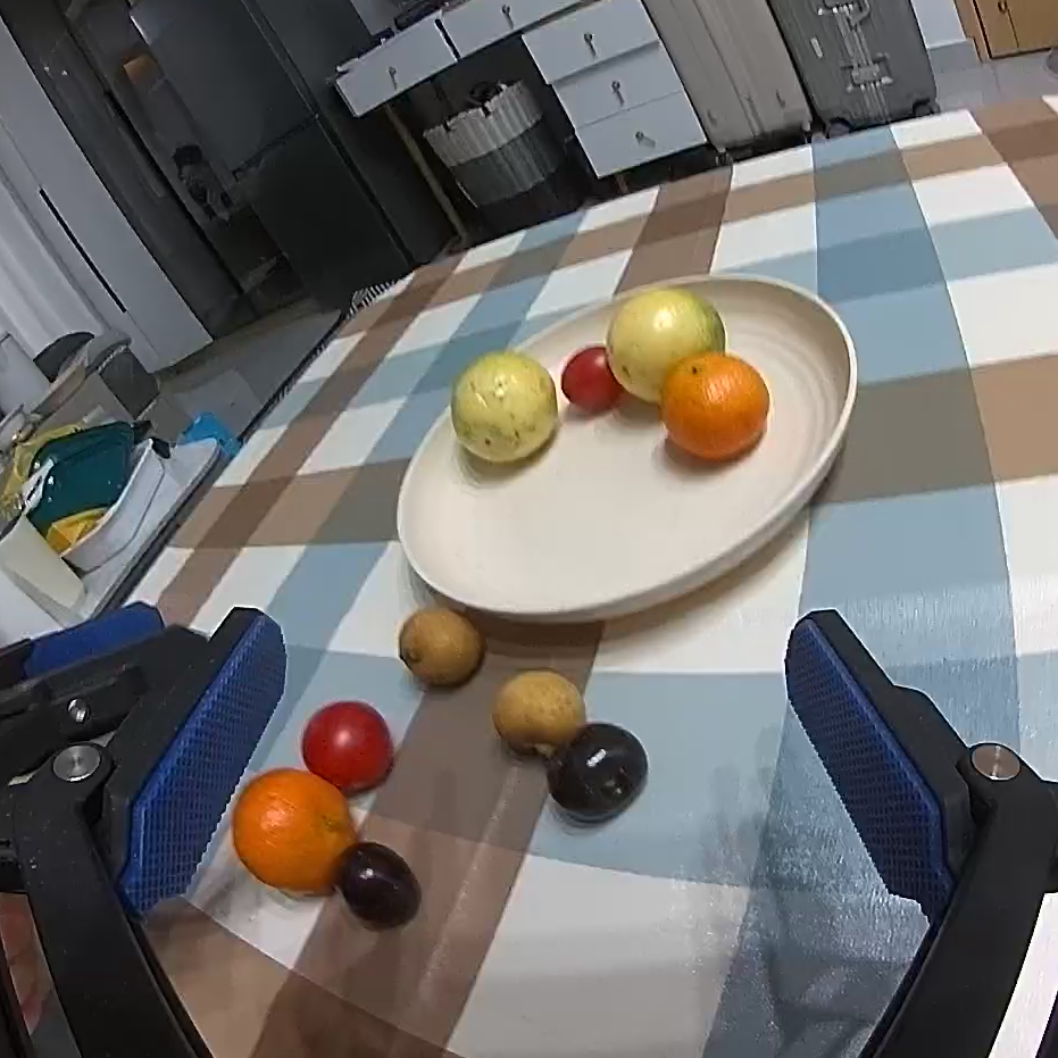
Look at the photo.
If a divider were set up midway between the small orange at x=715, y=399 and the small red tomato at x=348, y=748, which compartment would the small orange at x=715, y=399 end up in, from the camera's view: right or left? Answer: right
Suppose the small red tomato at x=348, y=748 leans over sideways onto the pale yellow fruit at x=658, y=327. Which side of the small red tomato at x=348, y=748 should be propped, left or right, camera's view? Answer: right
